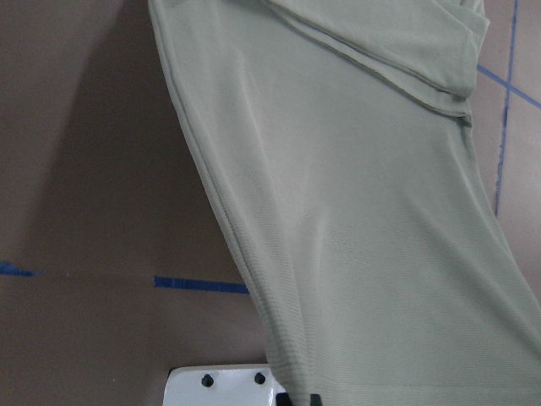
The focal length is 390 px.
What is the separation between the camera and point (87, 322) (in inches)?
13.56

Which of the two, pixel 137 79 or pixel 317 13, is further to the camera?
pixel 317 13

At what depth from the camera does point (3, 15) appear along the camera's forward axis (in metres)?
0.316

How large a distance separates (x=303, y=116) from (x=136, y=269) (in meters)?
0.232

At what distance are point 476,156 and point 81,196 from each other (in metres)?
0.533

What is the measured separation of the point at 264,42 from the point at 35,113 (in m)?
0.225

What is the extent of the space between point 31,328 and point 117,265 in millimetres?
83

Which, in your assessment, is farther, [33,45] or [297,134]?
[297,134]

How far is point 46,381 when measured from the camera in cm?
32.7

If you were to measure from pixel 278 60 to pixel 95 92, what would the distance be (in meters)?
0.184

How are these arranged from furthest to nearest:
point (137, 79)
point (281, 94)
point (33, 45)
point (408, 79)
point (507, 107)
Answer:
point (507, 107) > point (408, 79) > point (281, 94) > point (137, 79) > point (33, 45)

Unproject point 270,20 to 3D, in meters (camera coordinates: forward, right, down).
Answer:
(0.411, 0.000, -0.193)

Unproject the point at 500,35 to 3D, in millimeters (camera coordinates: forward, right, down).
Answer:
(687, 402, -299)

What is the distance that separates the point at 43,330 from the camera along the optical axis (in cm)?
32.6

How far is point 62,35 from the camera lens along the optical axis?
0.338 m

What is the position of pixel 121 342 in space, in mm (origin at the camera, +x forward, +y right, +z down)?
(358, -136, 125)

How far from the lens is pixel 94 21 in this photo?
1.150 feet

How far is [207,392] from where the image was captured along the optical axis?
0.382 metres

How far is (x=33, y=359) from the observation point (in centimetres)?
32.2

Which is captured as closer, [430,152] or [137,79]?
[137,79]

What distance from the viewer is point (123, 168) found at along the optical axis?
14.27 inches

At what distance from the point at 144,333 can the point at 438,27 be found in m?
0.540

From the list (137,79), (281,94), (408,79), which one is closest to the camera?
(137,79)
